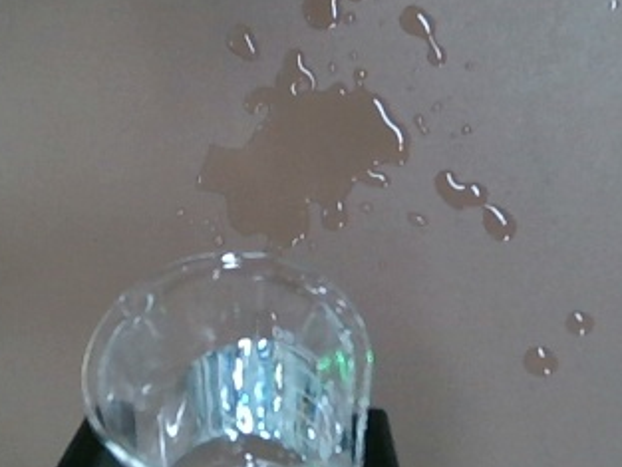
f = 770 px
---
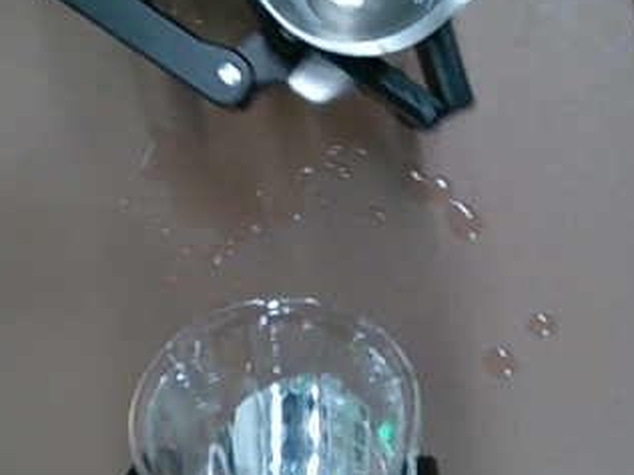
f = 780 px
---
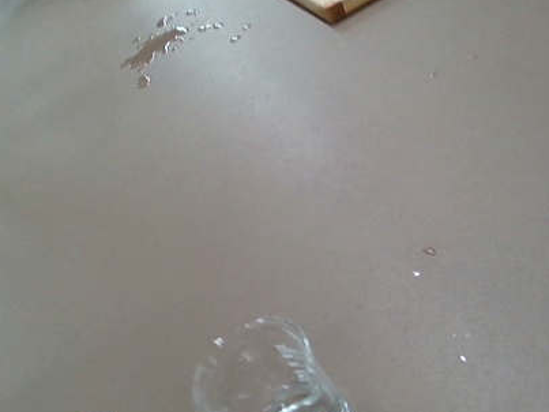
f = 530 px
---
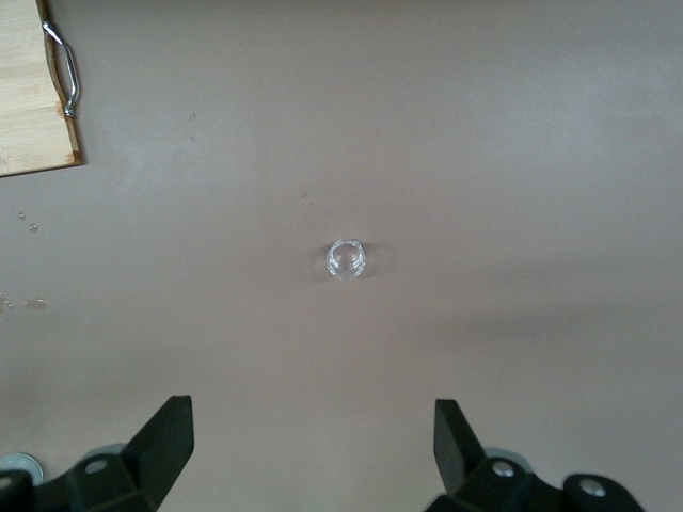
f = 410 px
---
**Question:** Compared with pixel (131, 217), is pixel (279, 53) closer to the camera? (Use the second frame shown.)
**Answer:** yep

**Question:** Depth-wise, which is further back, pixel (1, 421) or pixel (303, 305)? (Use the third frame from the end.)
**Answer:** It's pixel (1, 421).

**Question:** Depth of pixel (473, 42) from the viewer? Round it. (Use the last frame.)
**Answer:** Around 21 in.

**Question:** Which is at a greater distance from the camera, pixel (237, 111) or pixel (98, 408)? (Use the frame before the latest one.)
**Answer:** pixel (237, 111)

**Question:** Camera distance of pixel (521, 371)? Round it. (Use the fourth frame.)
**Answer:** Pixel (521, 371) sits about 24 in away.

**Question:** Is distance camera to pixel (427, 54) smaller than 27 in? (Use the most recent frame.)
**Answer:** yep

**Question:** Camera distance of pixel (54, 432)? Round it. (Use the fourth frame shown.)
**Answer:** Somewhere near 25 in.

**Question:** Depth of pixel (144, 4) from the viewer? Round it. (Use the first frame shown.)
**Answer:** It's 14 in away.

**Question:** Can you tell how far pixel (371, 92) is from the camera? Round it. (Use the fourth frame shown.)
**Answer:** Its depth is about 21 in.

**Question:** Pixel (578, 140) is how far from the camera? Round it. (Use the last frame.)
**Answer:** About 21 in from the camera.

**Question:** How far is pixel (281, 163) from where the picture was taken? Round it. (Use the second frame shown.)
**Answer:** I'd say 12 in.

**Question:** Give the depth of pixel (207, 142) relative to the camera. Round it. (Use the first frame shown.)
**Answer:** 14 in or so.

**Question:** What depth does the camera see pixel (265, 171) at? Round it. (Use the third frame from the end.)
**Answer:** I'd say 12 in.

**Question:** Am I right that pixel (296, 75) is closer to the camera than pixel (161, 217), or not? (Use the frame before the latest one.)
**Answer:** nope

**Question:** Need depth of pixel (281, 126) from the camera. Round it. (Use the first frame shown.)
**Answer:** It's 13 in away.

